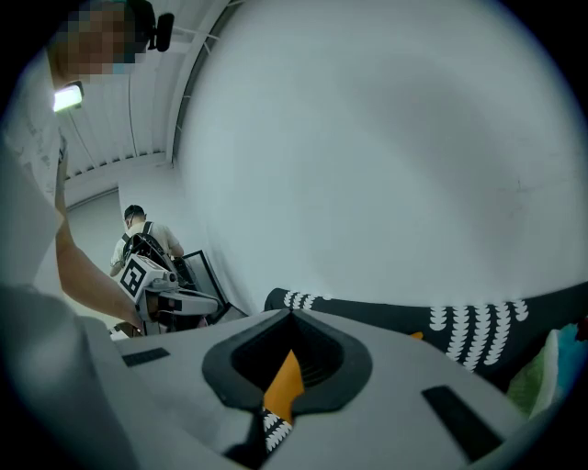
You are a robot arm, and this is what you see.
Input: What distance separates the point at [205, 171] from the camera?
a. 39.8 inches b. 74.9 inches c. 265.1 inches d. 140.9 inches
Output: a. 39.8 inches
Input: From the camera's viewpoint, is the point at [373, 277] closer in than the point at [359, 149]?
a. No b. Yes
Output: a. No
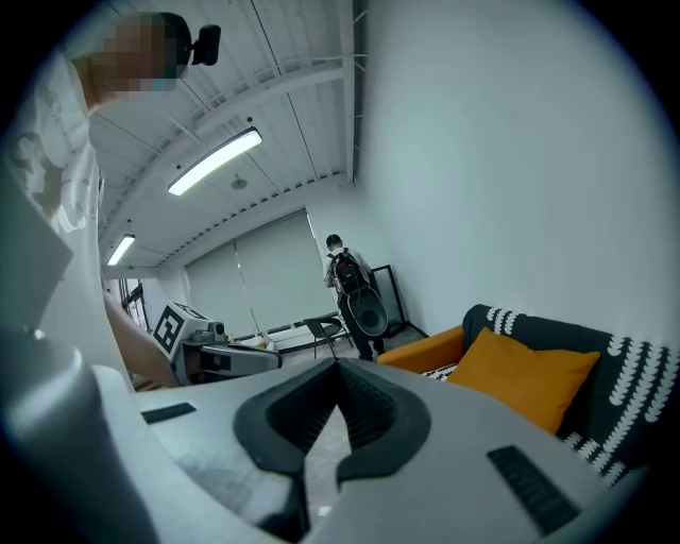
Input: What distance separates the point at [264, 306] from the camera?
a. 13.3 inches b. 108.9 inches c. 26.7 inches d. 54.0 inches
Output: b. 108.9 inches
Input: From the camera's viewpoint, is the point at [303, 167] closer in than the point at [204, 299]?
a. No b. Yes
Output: b. Yes
